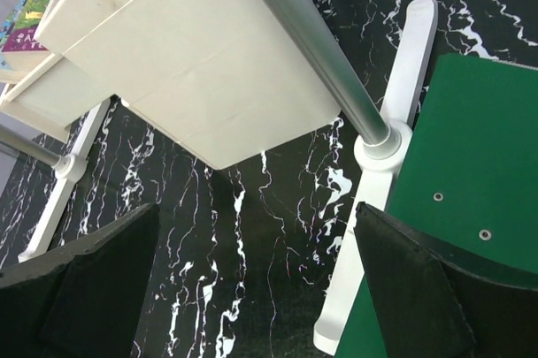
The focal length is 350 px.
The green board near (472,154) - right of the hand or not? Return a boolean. true
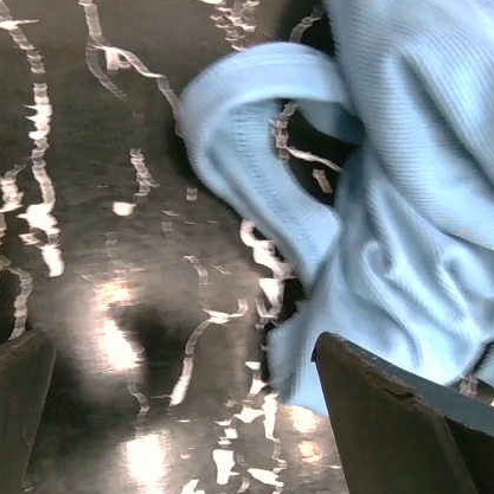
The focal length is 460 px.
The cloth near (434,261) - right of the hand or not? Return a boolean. true
